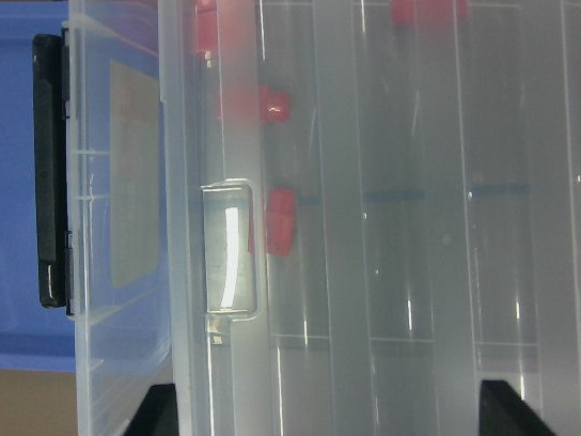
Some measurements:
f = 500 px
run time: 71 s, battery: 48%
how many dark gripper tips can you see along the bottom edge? there are two of them.
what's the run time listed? 71 seconds
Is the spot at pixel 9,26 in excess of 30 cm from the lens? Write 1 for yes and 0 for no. 1
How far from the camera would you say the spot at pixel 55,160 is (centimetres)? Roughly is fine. about 31 cm
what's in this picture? a close-up of see-through plastic containers with some red pieces visible through them, next to something blue with a black bar on the left.
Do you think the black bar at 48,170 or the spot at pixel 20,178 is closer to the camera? the black bar at 48,170
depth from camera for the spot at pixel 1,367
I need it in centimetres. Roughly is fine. about 46 cm
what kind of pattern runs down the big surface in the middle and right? long straight ridges
